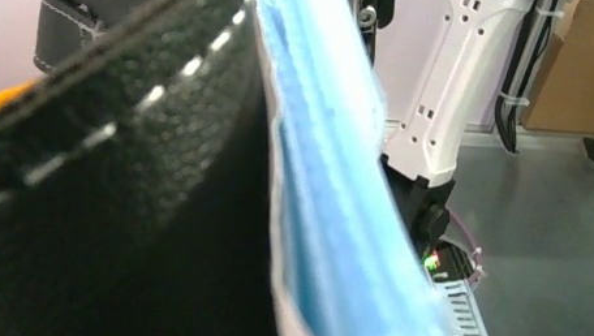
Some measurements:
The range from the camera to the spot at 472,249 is 699 millimeters.
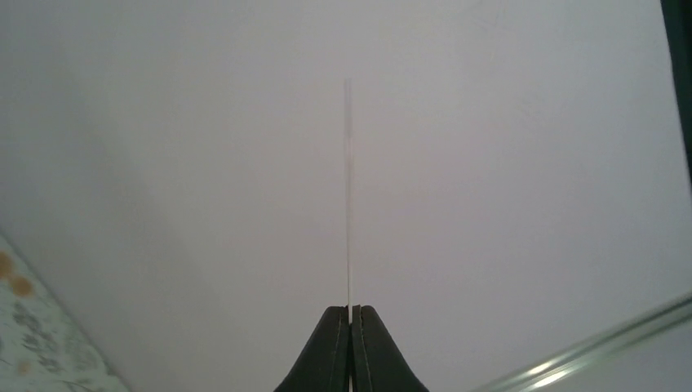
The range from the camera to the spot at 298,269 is 521 millimeters.
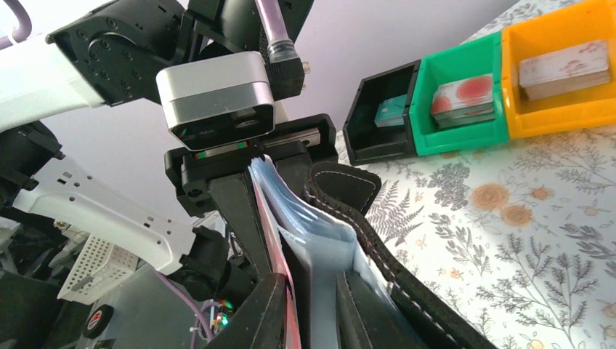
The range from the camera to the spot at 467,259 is 359 millimeters.
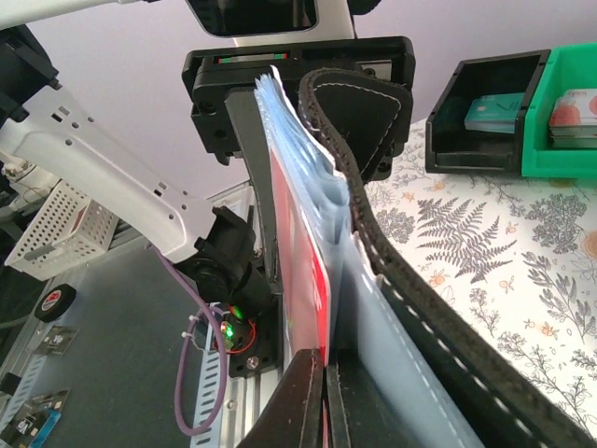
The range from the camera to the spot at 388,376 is 68 millimeters.
